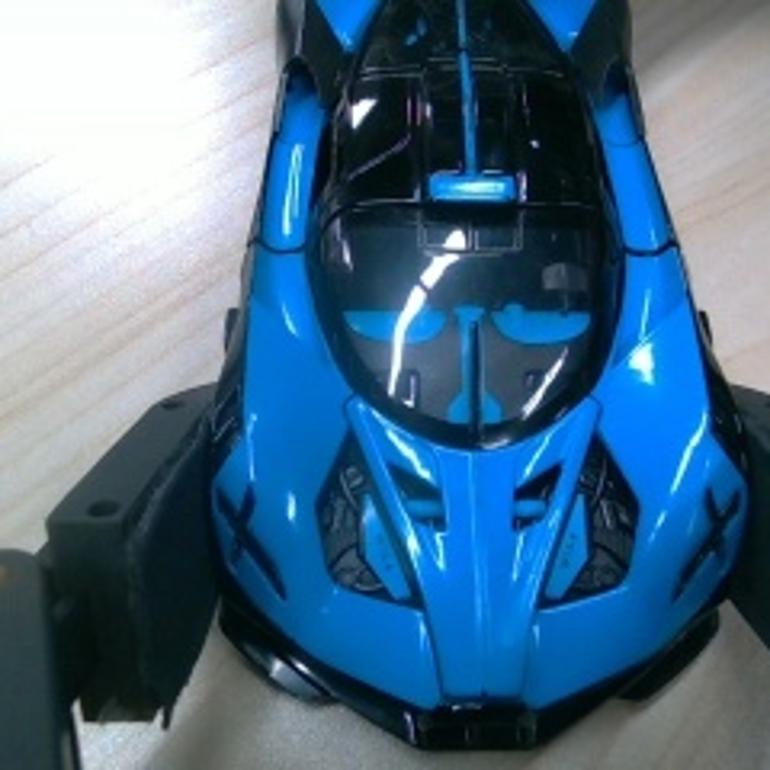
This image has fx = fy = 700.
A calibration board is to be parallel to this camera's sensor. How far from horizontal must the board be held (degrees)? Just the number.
30
